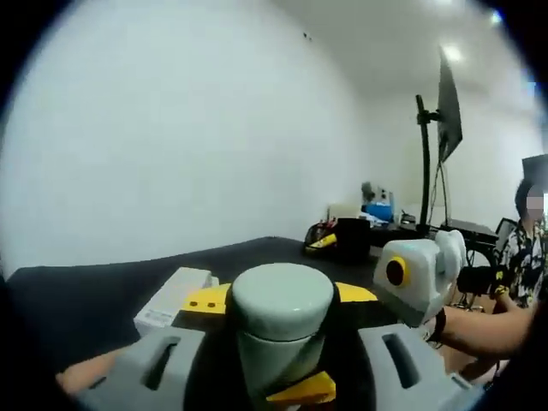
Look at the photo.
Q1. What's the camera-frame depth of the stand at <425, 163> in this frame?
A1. The depth is 59.1 cm.

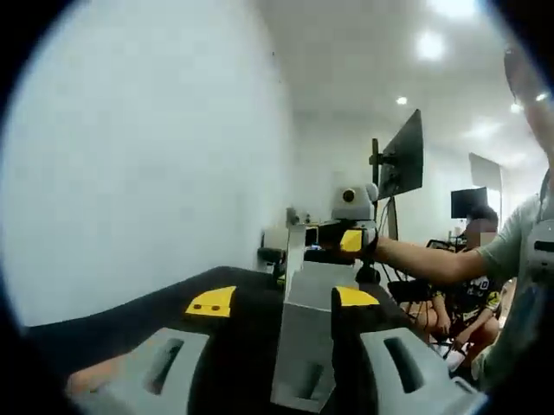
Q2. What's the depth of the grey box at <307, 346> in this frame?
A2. The depth is 12.2 cm.

